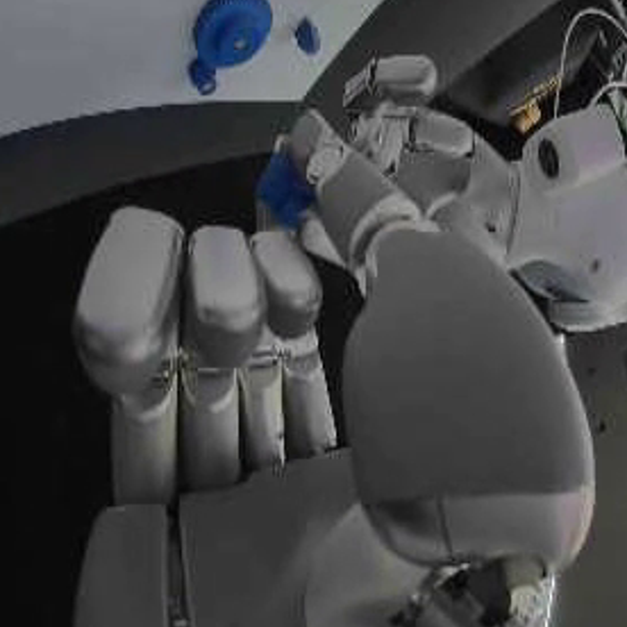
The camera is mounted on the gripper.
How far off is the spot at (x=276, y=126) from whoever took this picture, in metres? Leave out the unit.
0.368
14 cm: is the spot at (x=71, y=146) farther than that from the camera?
yes
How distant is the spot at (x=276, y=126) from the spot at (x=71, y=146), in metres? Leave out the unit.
0.250
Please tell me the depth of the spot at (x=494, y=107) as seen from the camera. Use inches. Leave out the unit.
40.4
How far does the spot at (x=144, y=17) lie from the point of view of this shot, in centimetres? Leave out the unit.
13.4
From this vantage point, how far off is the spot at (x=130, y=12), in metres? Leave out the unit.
0.126
